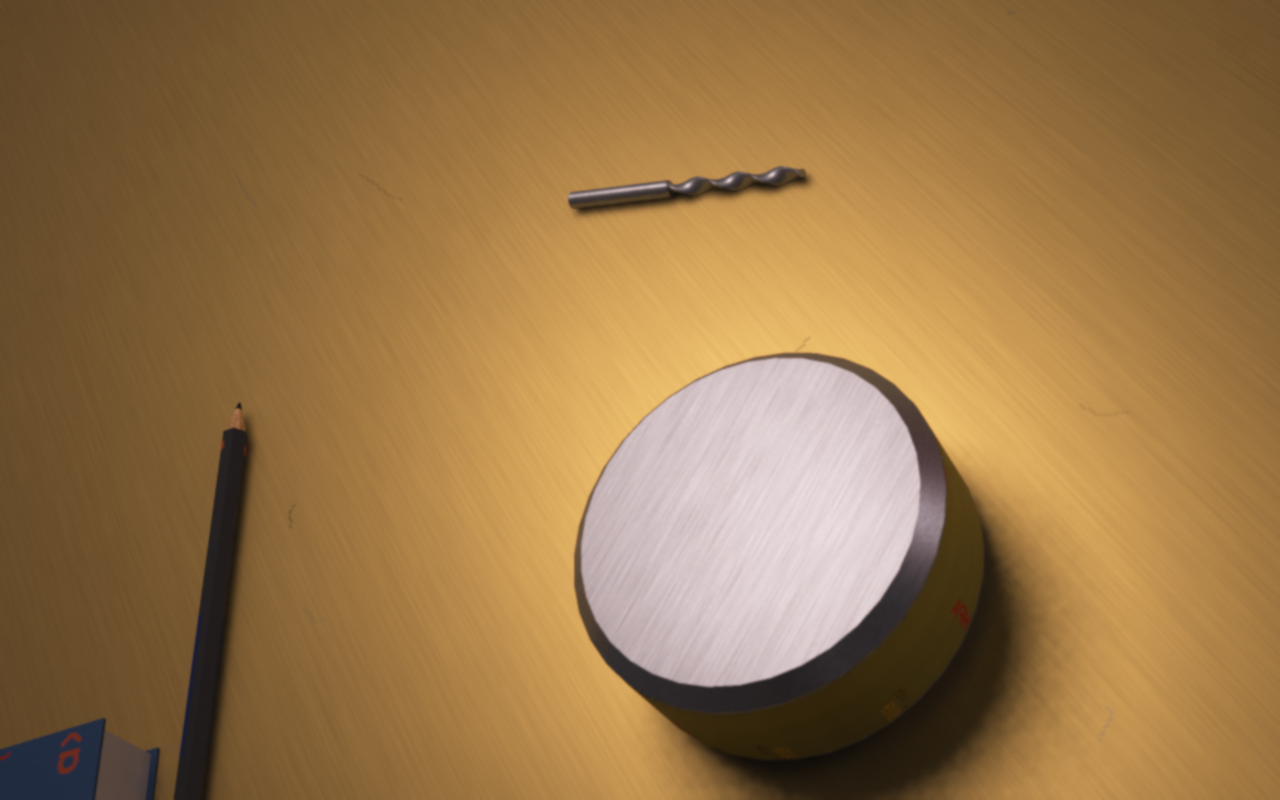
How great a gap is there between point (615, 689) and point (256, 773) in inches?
3.97

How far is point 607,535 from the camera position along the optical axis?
1.203ft

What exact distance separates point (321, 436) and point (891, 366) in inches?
6.65

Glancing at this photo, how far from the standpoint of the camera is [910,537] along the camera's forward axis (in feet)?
1.091

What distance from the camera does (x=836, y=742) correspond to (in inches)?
13.68

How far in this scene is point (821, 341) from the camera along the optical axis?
413 millimetres

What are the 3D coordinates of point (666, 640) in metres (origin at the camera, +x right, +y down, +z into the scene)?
(0.005, 0.049, 0.346)

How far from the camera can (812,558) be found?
0.340 meters

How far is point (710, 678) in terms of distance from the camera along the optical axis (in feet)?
1.103

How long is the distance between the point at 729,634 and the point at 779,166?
15.2cm

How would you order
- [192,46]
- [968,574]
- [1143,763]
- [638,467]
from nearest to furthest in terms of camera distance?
1. [1143,763]
2. [968,574]
3. [638,467]
4. [192,46]

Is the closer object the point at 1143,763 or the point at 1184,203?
the point at 1143,763

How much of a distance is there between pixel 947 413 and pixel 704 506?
6.6 centimetres

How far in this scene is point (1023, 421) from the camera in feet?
1.233

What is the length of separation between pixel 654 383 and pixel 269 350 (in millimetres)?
138

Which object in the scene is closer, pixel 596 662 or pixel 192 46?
pixel 596 662

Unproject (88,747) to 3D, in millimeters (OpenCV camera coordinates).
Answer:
(-138, 87, 423)

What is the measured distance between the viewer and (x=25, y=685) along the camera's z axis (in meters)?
0.478

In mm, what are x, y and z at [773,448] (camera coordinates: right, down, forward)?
(28, 10, 359)

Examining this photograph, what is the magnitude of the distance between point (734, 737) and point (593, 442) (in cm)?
10.6

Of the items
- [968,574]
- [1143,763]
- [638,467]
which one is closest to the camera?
[1143,763]

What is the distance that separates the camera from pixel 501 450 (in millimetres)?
443

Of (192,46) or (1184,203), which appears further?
(192,46)
